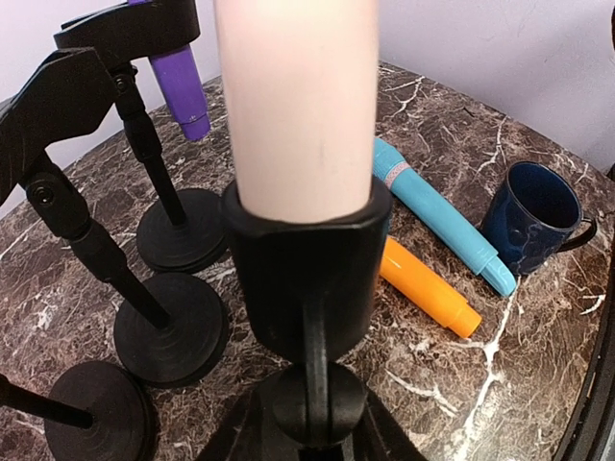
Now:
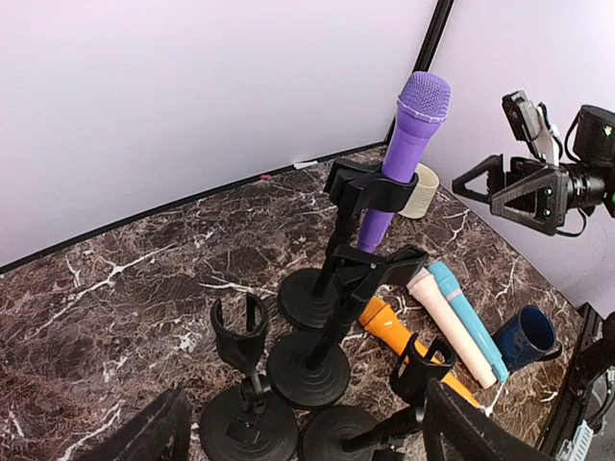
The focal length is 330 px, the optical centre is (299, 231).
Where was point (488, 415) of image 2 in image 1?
[491, 357]
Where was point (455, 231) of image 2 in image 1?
[403, 102]
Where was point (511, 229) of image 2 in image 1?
[489, 89]
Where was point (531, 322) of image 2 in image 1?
[532, 187]
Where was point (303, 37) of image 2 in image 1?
out of view
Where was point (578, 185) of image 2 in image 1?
out of view
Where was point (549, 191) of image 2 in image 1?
out of view
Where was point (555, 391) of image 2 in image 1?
[602, 293]
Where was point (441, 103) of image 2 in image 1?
out of view
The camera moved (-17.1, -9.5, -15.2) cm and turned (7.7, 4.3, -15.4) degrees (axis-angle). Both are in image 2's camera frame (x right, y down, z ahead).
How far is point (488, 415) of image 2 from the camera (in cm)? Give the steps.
In image 1: (491, 357)
Lens distortion: too large to triangulate
Estimated depth ~ 38.4 cm
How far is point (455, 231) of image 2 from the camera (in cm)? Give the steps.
In image 1: (403, 102)
Lens distortion: too large to triangulate
Estimated depth ~ 67.2 cm
